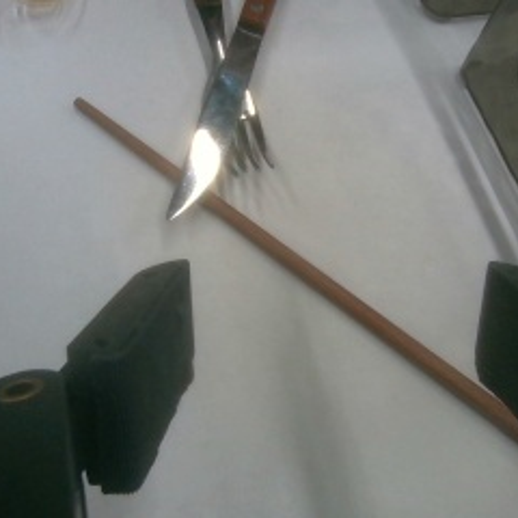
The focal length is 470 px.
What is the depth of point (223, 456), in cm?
15.5
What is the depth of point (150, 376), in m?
0.075
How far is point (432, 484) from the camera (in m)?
0.160
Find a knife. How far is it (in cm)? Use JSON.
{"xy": [221, 108], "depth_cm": 19.8}
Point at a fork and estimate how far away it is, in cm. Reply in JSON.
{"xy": [244, 152], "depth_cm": 20.0}
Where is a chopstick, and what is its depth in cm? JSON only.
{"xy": [396, 339], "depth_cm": 17.6}
